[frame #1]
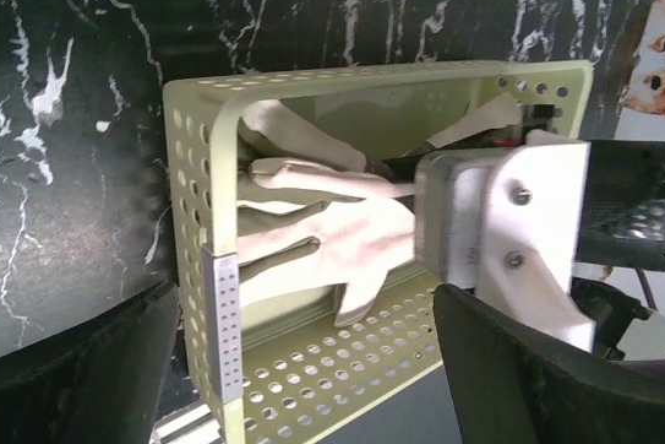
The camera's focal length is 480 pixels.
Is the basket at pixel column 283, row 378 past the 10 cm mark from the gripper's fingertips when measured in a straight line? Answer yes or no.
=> yes
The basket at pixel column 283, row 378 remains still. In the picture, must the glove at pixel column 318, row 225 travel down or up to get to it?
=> down
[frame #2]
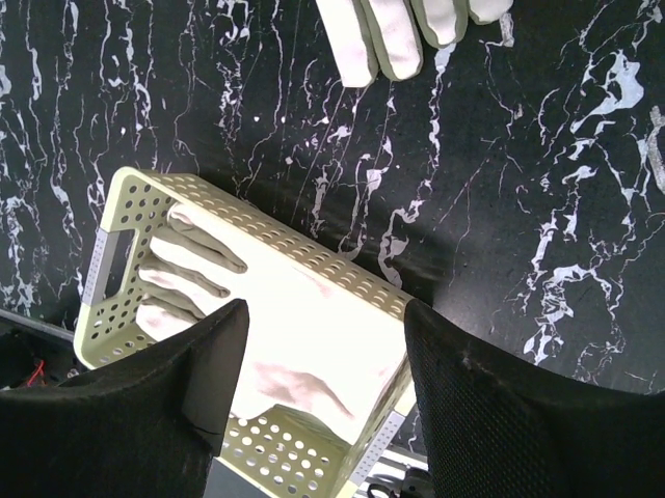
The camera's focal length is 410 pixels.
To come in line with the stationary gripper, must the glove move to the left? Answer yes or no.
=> no
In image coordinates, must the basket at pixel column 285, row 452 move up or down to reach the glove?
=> up
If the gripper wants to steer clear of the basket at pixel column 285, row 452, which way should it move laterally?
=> right
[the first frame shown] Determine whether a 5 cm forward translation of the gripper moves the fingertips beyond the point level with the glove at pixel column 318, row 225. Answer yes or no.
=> no
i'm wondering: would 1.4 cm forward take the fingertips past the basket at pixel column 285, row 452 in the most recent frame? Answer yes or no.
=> no
